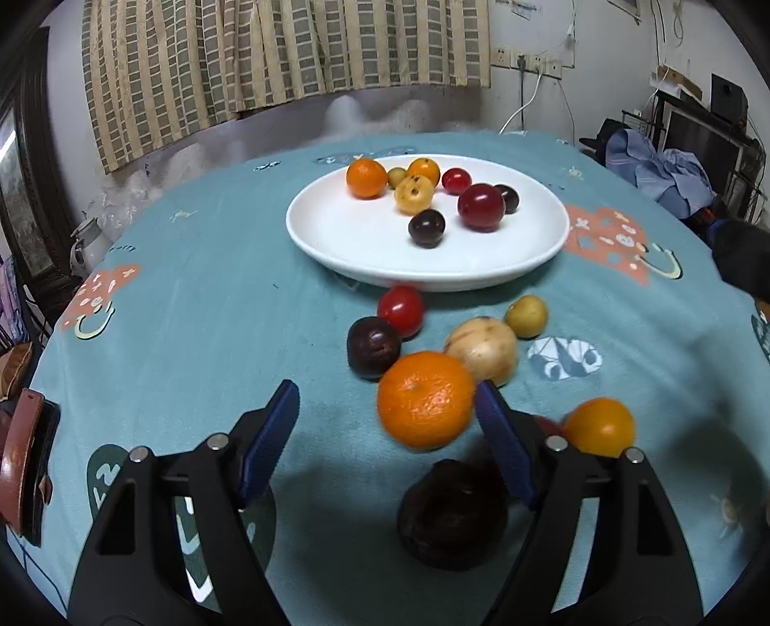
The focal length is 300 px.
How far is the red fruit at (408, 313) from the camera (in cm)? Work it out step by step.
Physical size ≈ 2.8 cm
Edges: (386, 292), (421, 326)
Apparent size = √((421 - 386)² + (326 - 292)²) = 49 px
Distance = focal length × physical size / apparent size = 300 × 2.8 / 49 = 17.1 cm
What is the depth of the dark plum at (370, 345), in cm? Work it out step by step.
Physical size ≈ 3.1 cm
Edges: (349, 367), (391, 325)
Apparent size = √((391 - 349)² + (367 - 325)²) = 59 px
Distance = focal length × physical size / apparent size = 300 × 3.1 / 59 = 15.8 cm
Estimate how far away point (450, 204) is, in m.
0.293
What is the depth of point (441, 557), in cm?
7.9
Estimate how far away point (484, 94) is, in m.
0.842
